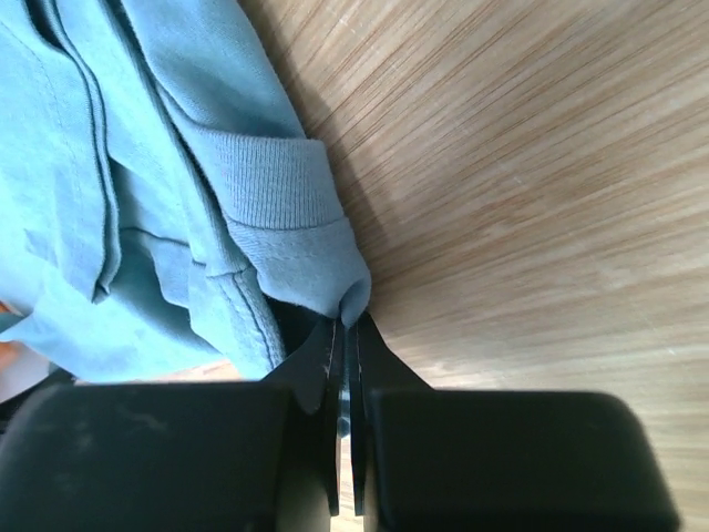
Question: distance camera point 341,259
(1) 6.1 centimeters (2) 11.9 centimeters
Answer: 2

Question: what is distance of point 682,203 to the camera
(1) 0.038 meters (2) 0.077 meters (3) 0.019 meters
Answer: 2

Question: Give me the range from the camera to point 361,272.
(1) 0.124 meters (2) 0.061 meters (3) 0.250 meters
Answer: 1

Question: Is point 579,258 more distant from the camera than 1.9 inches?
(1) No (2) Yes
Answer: 2

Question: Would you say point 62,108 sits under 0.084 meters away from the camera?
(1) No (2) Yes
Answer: 1

